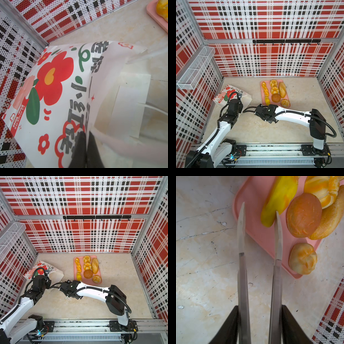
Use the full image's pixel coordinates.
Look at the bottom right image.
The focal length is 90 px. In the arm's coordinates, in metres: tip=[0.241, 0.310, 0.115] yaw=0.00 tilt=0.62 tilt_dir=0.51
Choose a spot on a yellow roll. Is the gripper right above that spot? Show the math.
Yellow roll: at (279, 197)
Where the gripper would land: (228, 277)
Gap right in the image ≈ 0.084 m
Gap up in the image ≈ 0.134 m
Image right, in the arm's axes = (cos(yaw), sin(yaw)) = (cos(0.00), sin(0.00)) = (1.000, 0.000)
Image up, in the arm's axes = (-sin(yaw), cos(yaw)) = (0.000, 1.000)
Move = gap right * image right + gap up * image up = 0.084 * (1.000, 0.000) + 0.134 * (0.000, 1.000) = (0.084, 0.134) m
Goal = tip + move = (0.241, 0.310) + (0.084, 0.134) = (0.325, 0.444) m
Length of the move = sqrt(0.084^2 + 0.134^2) = 0.158 m
Lined up (within 0.02 m)? 0.158 >= 0.02, so no
